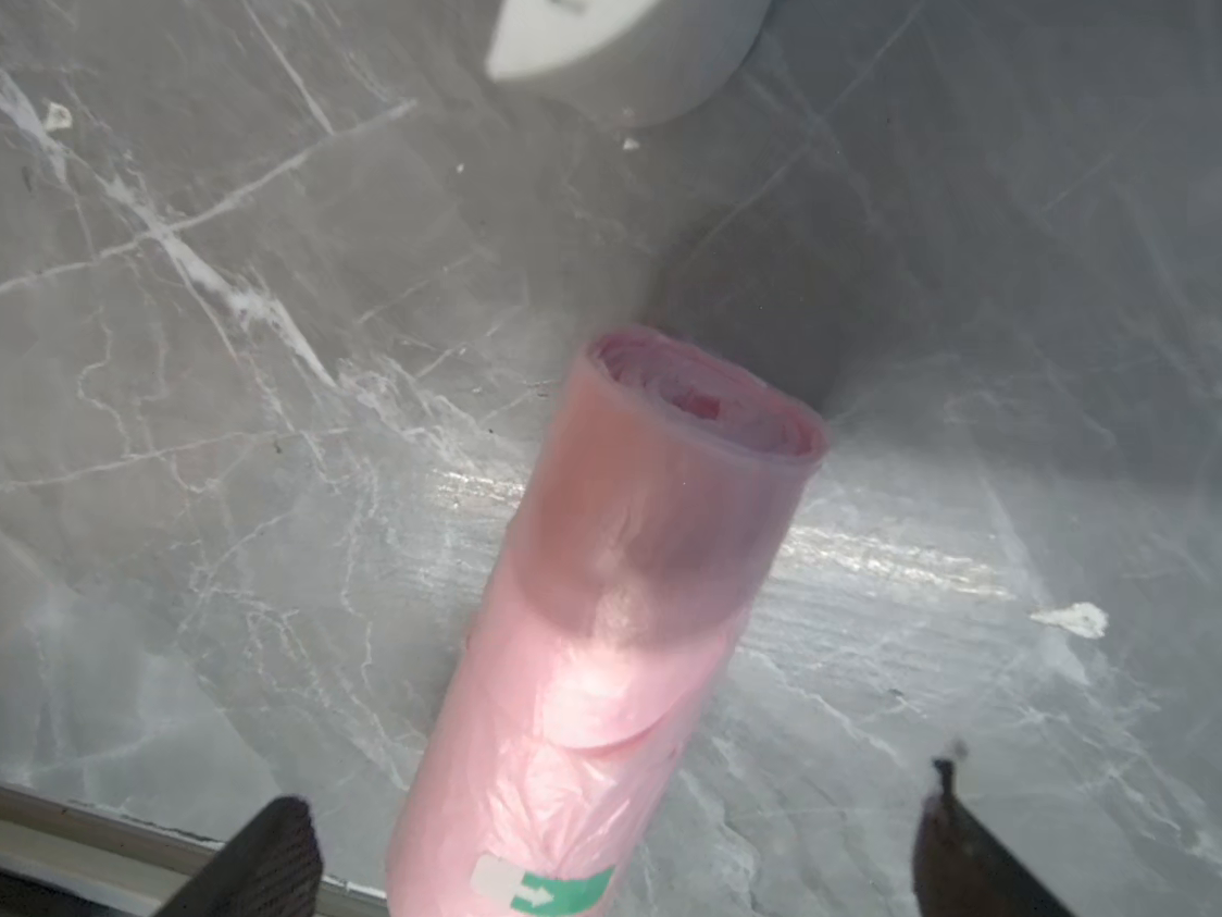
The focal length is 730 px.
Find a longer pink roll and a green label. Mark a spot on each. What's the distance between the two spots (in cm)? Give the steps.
Longer pink roll: at (684, 451), depth ≈ 10.9 cm
Green label: at (539, 895), depth ≈ 13.9 cm
Gap across the image ≈ 8.4 cm
Depth gap = 13.9 − 10.9 = 3.0 cm
Total distance = √(gap across the image² + depth gap²) = √(8.4² + 3.0²) = 8.9 cm
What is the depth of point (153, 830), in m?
0.237
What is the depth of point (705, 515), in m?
0.114
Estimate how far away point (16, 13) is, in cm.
16.7
